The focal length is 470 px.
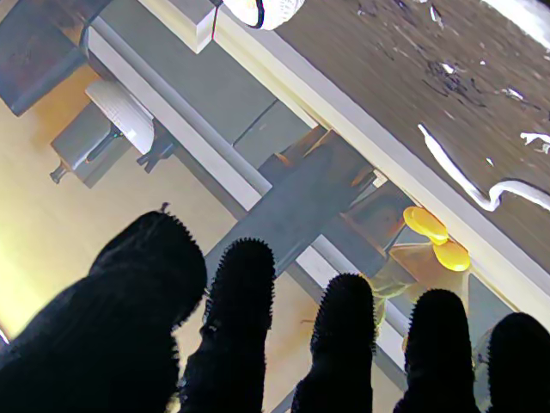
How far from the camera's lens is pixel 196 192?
55.7 cm

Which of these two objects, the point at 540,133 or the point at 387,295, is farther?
the point at 387,295

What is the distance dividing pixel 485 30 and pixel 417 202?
319 mm

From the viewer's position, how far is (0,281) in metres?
0.58

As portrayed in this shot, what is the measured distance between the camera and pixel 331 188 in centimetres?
51.1

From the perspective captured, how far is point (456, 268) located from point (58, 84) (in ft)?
1.77

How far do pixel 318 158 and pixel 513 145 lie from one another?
0.959ft

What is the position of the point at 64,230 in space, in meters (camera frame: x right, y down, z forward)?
(-0.250, 0.029, 0.581)

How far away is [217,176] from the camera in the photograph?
1.824ft

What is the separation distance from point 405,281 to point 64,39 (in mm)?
540

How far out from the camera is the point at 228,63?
591 millimetres

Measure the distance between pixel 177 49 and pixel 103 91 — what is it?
108mm

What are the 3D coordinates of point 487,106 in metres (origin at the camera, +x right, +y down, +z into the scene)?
(0.107, -0.050, 0.229)

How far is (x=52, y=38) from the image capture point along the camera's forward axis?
65.6 centimetres

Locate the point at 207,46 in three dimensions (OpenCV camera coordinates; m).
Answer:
(-0.083, -0.200, 0.605)

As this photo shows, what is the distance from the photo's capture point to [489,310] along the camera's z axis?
17.20 inches

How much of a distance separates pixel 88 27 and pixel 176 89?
163 mm

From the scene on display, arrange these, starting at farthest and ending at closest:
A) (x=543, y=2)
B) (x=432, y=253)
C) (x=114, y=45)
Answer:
(x=114, y=45), (x=432, y=253), (x=543, y=2)

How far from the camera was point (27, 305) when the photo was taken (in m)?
0.56

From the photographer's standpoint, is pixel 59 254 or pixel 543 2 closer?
pixel 543 2

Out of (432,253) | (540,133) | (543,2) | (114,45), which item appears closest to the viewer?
(543,2)

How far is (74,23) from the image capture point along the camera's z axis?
65.7 centimetres

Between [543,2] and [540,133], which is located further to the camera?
[540,133]
